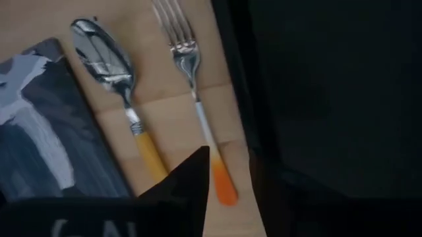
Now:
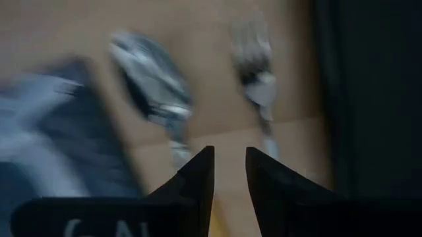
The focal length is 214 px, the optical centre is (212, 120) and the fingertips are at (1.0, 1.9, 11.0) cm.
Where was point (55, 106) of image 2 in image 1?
[35, 78]
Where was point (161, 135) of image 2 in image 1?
[118, 102]
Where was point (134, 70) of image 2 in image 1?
[86, 46]
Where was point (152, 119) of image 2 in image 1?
[108, 87]
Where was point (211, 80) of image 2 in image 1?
[151, 54]
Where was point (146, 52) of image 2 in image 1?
[93, 31]
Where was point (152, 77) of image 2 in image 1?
[101, 52]
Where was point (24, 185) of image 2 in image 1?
[20, 143]
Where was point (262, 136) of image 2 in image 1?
[193, 101]
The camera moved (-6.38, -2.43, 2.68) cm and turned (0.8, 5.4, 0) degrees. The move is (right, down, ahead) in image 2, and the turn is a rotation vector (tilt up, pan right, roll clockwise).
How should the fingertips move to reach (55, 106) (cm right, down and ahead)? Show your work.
In image 1: (35, 78)
Lens distortion: small
Without the rotation = (35, 78) rotated by (-0.8, -5.4, 0) degrees = (-1, 77)
Shift in x = -1 - 55 = -56 px
Pixels from centre = -1 - 212 = -213 px
Depth = (focal length × move right - pixels from centre × move ahead) / shift = (214 × (-6.38) - (-213) × 2.68) / (-56) = (-1365.32 - (-570.84)) / (-56) = -794.48 / (-56) = 14.2 cm
Right of the camera = (x - centre x) × depth / focal length = (55 - 212) × 14.2 / 214 = -10.4 cm
Down from the camera = (y - centre y) × depth / focal length = (106 - 120) × 14.2 / 214 = -0.9 cm
From the fingertips = (right, down, depth) - fingertips = (-10.4, -0.9, 14.2) - (1.0, 1.9, 11.0) = (-11.4, -2.8, 3.2) cm
Would the fingertips close on that exact spot? no
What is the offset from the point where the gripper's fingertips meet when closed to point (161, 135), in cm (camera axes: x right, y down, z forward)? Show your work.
In image 1: (118, 102)
Lens distortion: small
Without the rotation = (118, 102) rotated by (-0.8, -5.4, 0) degrees = (93, 104)
Shift in x = 93 - 161 = -68 px
Pixels from centre = 93 - 212 = -119 px
Depth = (focal length × move right - pixels from centre × move ahead) / shift = (214 × (-6.38) - (-119) × 2.68) / (-68) = (-1365.32 - (-318.92)) / (-68) = -1046.4 / (-68) = 15.4 cm
Right of the camera = (x - centre x) × depth / focal length = (161 - 212) × 15.4 / 214 = -3.7 cm
Down from the camera = (y - centre y) × depth / focal length = (135 - 120) × 15.4 / 214 = 1.1 cm
From the fingertips = (right, down, depth) - fingertips = (-3.7, 1.1, 15.4) - (1.0, 1.9, 11.0) = (-4.7, -0.8, 4.4) cm
Would the fingertips close on that exact spot? no
